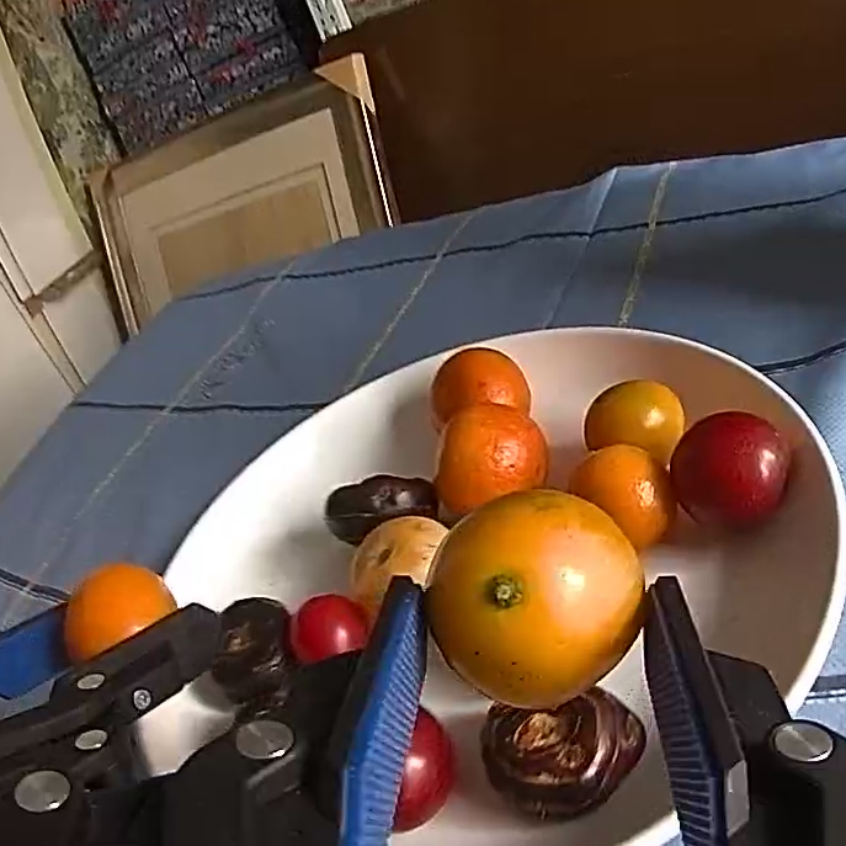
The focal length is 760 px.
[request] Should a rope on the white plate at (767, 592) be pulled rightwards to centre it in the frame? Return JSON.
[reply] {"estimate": "no"}
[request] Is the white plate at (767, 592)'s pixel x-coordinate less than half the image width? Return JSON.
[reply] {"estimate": "no"}
